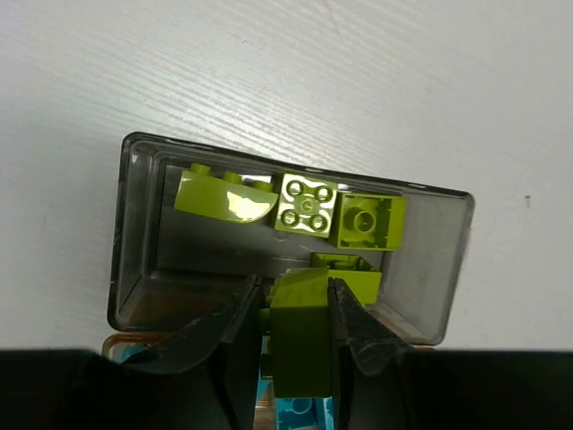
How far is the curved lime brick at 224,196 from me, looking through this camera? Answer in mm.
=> It's about 188 mm away.
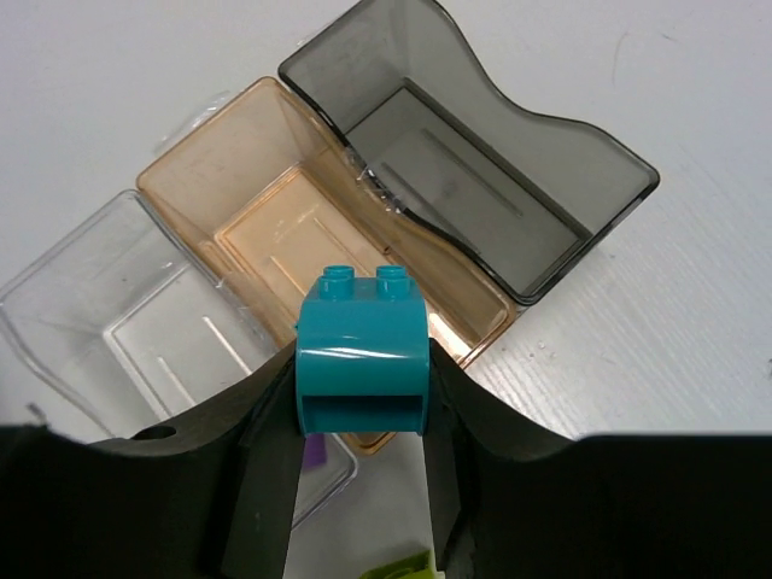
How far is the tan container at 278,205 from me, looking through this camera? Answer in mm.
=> It's about 273 mm away.
